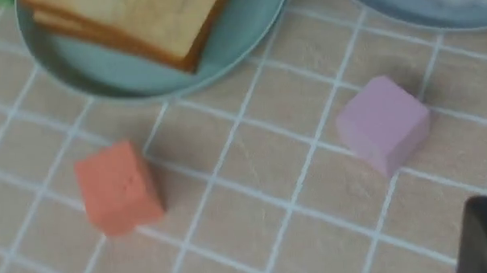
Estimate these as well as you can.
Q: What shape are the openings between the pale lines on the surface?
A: They are four-sided, like squares seen at an angle.
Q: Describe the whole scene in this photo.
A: A tan surface with a grid of pale lines holds two small blocks, one orange-red and one light purple. A teal dish with bread on it sits at the top left, and part of a blue-grey dish shows at the top right. A dark object pokes in at the right edge.
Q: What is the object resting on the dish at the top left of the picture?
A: Sliced bread or a sandwich
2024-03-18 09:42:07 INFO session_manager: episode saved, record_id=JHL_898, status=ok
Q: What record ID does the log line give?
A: The record ID in the log line is JHL_898.
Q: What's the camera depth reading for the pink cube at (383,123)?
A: 378 millimetres
